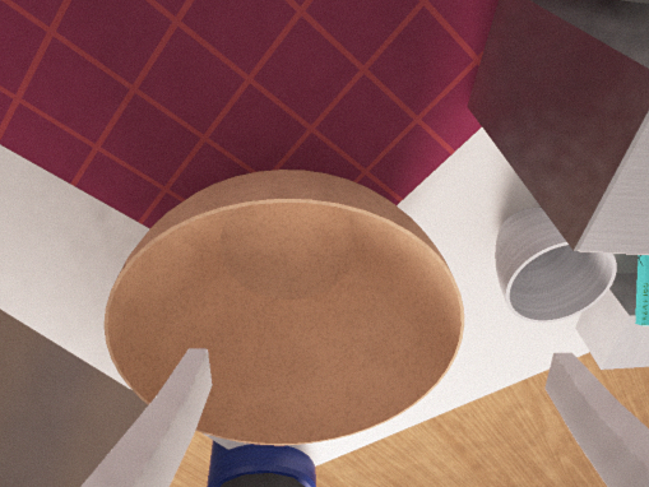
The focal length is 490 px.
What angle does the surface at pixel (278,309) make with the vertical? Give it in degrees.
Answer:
47
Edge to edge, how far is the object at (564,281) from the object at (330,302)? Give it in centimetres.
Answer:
3.5
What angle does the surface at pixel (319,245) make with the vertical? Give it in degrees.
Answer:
90
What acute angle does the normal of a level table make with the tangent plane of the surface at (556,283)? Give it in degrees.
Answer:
12
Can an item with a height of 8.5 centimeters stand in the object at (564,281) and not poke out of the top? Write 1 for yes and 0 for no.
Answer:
0
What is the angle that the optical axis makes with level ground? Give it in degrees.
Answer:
53
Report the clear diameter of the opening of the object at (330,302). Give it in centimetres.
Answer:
14.7
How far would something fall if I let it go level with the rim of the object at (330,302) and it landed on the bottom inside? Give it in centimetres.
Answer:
7.0
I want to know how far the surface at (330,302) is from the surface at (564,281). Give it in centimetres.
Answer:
12.9
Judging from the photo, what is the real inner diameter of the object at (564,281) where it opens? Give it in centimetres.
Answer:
5.0
